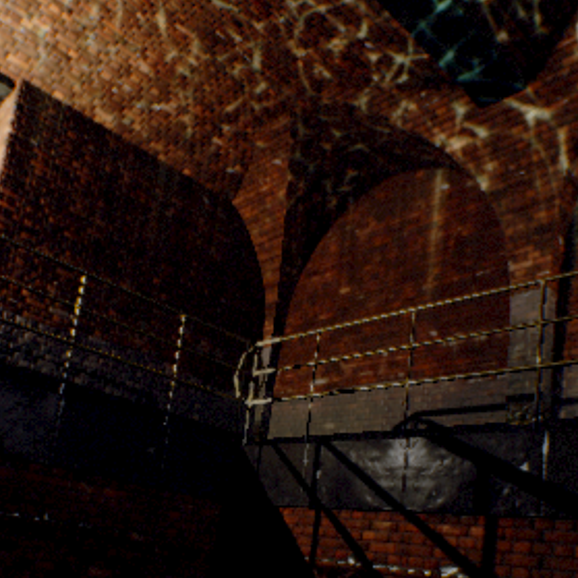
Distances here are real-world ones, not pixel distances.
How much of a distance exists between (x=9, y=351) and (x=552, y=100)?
7.02 m

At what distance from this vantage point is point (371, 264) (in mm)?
10560

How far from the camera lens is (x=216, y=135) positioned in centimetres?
1032

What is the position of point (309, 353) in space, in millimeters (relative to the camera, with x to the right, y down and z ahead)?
(319, 1102, 10775)

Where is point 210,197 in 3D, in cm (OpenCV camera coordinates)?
(-131, -136, 1123)

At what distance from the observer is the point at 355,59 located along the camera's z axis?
28.5 ft

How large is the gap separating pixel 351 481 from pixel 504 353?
308 cm

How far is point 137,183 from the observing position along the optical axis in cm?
1025

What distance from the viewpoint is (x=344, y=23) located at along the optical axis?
815cm

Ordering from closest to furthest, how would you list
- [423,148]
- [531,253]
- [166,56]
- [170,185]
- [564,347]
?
[564,347] < [531,253] < [166,56] < [423,148] < [170,185]

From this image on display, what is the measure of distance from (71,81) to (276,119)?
280cm

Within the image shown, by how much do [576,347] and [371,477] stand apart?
10.3 feet

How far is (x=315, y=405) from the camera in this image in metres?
10.2

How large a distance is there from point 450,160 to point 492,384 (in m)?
3.08

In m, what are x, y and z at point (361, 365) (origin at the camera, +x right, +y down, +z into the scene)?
(1.06, 1.20, 9.89)

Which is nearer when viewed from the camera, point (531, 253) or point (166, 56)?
point (531, 253)

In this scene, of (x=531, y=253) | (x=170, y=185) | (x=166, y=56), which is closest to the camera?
(x=531, y=253)

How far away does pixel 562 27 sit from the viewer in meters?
7.85

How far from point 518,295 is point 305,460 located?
3405 millimetres

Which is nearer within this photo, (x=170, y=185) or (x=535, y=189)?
(x=535, y=189)

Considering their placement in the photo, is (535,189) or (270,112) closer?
(535,189)

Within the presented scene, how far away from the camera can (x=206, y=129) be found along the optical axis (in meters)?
10.2

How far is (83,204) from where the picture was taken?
374 inches
